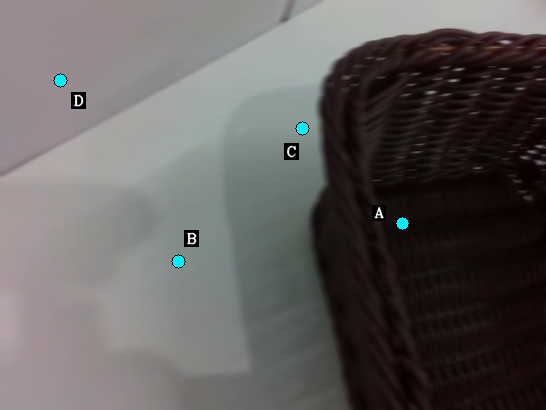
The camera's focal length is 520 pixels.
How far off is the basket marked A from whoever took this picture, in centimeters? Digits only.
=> 29.5
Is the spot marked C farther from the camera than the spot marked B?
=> Yes.
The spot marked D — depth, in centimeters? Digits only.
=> 22.8
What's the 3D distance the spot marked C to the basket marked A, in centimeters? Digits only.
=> 8.0
